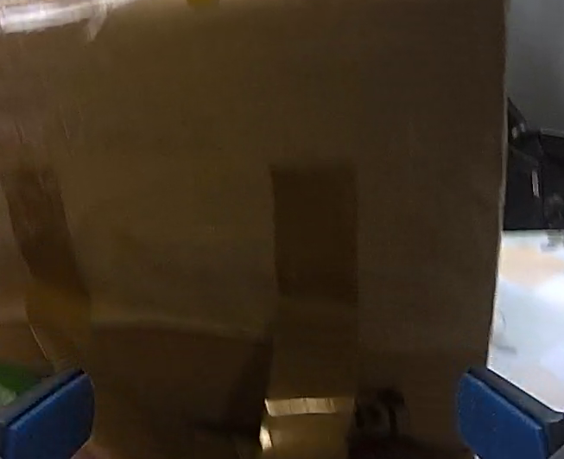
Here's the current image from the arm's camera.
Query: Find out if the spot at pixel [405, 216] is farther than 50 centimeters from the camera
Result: no
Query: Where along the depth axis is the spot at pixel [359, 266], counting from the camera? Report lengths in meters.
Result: Roughly 0.224 meters.
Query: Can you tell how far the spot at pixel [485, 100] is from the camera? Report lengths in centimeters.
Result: About 18.9 centimeters.
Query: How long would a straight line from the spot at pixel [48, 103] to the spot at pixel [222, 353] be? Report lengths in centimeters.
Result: roughly 12.0 centimeters
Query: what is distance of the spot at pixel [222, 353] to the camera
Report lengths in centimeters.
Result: It's roughly 25.7 centimeters from the lens.
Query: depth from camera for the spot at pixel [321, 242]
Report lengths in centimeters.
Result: It's roughly 22.3 centimeters from the lens.
